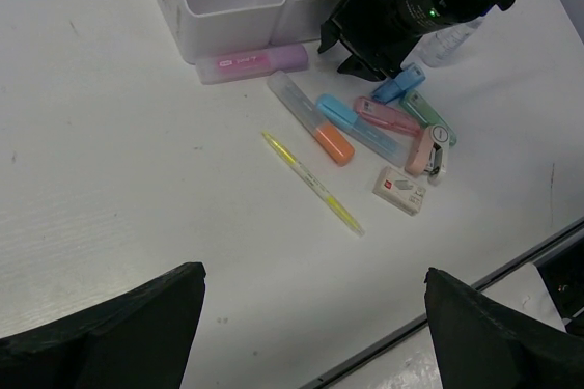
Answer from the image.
1. Tell me which way, left or right, the TCP should go for the yellow pen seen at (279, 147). Tell me briefly.
Left.
2. my fingertips and the blue marker seen at (332, 108): how far apart in mm? Tell me briefly.
Estimated at 316 millimetres.
3. How deep is the yellow pen relative to the fingertips, in the gripper's pointing direction in mm? Tell me briefly.
Roughly 240 millimetres.
